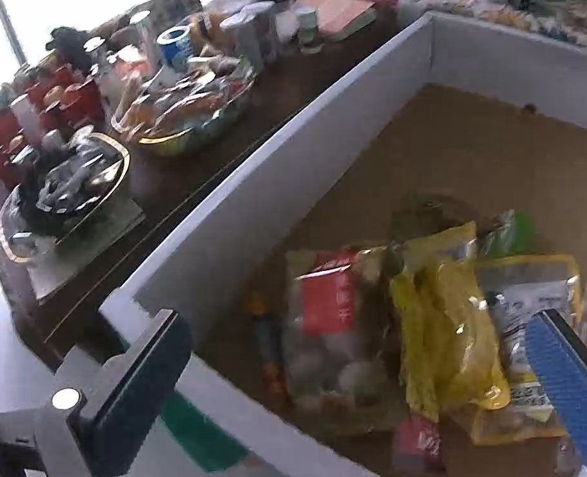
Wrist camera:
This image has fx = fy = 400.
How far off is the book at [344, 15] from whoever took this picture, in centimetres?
Around 80.4 centimetres
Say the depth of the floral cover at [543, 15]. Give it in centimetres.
Around 76.2 centimetres
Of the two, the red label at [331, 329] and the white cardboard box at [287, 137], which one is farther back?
The white cardboard box
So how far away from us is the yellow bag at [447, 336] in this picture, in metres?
Around 0.255 metres
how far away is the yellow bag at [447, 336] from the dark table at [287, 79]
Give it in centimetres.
Around 60.3 centimetres
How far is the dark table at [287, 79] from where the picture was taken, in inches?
Around 28.1 inches
